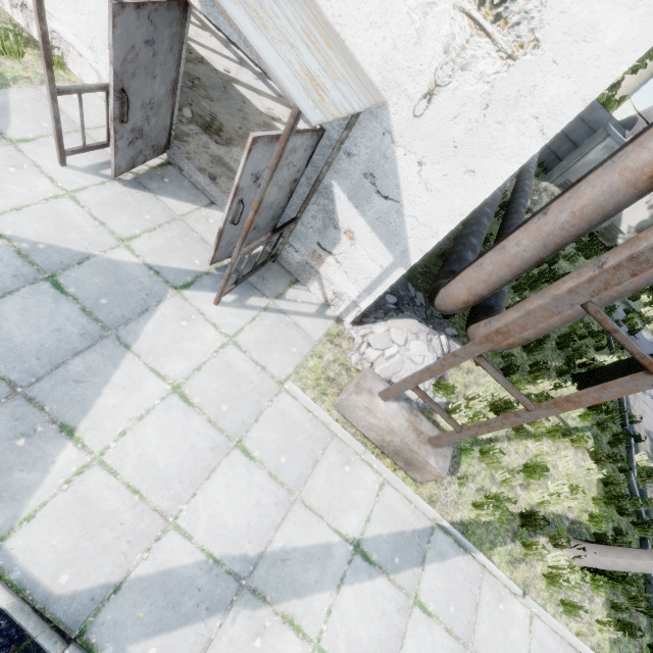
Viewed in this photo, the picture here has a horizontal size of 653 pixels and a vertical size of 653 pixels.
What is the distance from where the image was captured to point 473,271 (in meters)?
4.74

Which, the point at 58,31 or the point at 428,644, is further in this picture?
the point at 58,31

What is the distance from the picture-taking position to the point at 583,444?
7.29 m

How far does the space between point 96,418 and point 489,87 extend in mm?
5171

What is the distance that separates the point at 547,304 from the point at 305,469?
10.9ft

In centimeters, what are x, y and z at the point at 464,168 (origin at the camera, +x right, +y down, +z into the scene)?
(153, -174, 361)

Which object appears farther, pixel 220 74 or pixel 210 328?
pixel 220 74

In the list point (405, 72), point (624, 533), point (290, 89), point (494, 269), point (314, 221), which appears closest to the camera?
point (290, 89)

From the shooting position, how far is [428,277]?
7961 millimetres

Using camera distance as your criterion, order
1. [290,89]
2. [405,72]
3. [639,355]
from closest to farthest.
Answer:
[290,89]
[639,355]
[405,72]

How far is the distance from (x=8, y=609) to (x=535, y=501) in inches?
287

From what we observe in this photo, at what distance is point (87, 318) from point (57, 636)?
2.94m

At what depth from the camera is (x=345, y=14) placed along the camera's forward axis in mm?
3344

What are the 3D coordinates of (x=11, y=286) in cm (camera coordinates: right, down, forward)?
(-353, -45, 367)

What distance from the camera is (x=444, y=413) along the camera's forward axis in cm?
423

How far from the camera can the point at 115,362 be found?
380 cm

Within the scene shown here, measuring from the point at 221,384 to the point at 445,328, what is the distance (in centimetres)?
506

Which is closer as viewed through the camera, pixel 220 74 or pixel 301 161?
pixel 301 161

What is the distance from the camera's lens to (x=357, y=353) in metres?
5.62

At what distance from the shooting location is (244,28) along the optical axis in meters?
2.42

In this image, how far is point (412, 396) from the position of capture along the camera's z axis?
5691 mm

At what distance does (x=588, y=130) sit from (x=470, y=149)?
22257 millimetres

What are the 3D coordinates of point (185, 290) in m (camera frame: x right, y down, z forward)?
(-2.02, -0.52, 4.67)
